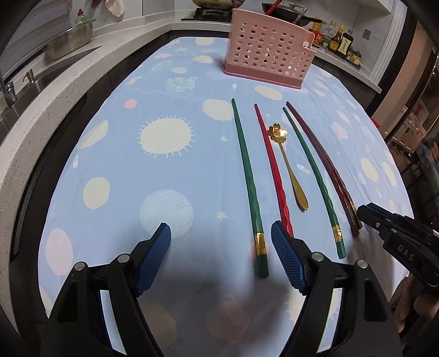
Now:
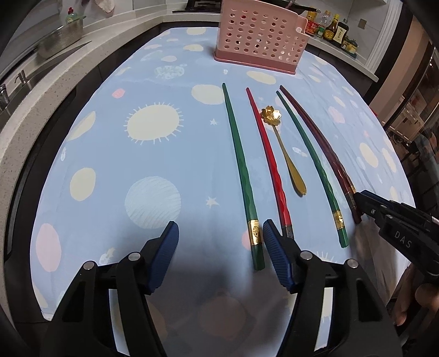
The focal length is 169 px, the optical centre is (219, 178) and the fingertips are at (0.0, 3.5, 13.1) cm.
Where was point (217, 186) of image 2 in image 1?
[227, 201]
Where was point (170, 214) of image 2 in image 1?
[182, 226]
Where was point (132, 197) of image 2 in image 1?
[146, 208]
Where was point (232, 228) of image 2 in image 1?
[240, 240]
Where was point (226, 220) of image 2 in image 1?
[235, 233]
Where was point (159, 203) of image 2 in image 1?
[172, 215]
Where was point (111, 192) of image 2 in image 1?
[126, 202]
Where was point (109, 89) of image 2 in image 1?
[121, 99]
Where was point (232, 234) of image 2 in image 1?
[240, 246]
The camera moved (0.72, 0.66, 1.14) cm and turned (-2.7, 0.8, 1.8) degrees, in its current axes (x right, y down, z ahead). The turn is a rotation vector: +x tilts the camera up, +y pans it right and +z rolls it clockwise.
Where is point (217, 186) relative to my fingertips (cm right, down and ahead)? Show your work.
Same point in image 1: (227, 201)
Lens distortion: small
With the camera's turn undone = (227, 201) rotated by (2.7, -0.8, -1.8) degrees = (225, 193)
Shift in x = 225 − 217 = 8 px, too small to triangulate
Depth by eye ≈ 14.3 cm
Right of the camera = (x − centre x) × depth ÷ focal length = (217 − 219) × 14.3 ÷ 169 = -0.2 cm
Down from the camera = (y − centre y) × depth ÷ focal length = (186 − 178) × 14.3 ÷ 169 = 0.7 cm
From the fingertips = (right, down, depth) − fingertips = (-0.2, 0.7, 14.3) − (0.0, 3.5, 13.1) = (-0.2, -2.8, 1.2) cm
Would the fingertips close on that exact spot? no
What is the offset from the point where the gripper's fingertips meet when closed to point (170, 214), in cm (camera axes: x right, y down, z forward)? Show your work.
Same point in image 1: (182, 226)
Lens distortion: too large to triangulate
Depth by eye ≈ 12.6 cm
Right of the camera ≈ -3.9 cm
Down from the camera ≈ 2.8 cm
From the fingertips = (right, down, depth) − fingertips = (-3.9, 2.8, 12.6) − (0.0, 3.5, 13.1) = (-3.9, -0.7, -0.5) cm
Would the fingertips close on that exact spot? maybe
